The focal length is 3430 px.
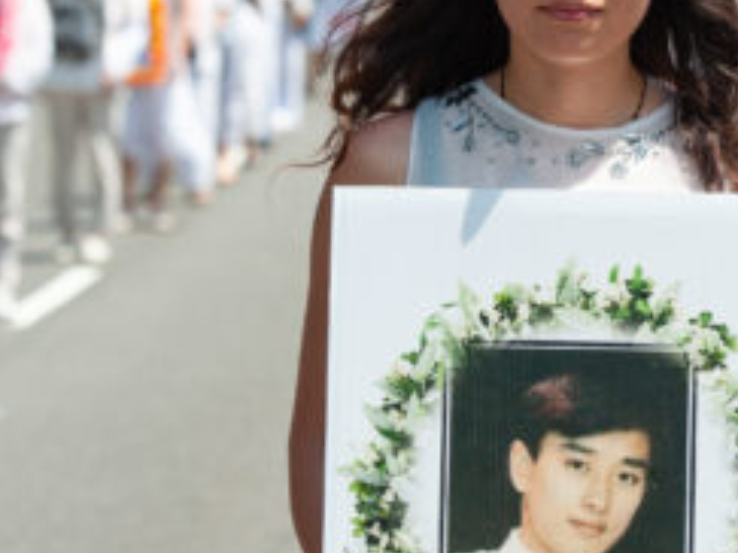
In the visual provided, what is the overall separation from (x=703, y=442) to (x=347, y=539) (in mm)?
375

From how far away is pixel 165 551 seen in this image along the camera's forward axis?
9.78m

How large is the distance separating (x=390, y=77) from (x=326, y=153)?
278 mm

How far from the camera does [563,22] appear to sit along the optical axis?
3.68 m

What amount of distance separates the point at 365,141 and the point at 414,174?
75 millimetres

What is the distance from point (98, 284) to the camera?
16.8 m

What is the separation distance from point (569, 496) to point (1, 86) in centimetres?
1158

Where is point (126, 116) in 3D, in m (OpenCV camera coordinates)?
(-1.40, -0.92, 19.88)

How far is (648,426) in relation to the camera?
349cm

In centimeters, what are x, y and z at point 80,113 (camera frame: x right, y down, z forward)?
(-152, -86, 1818)

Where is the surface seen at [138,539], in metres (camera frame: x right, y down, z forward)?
(-0.66, 0.75, 9.97)

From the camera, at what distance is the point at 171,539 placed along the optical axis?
392 inches

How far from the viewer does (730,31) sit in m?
3.95

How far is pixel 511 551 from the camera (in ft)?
11.5

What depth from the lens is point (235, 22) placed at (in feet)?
72.6

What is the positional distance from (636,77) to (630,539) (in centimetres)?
64

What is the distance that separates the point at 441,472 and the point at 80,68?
14.3 metres

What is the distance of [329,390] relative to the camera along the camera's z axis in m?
3.52
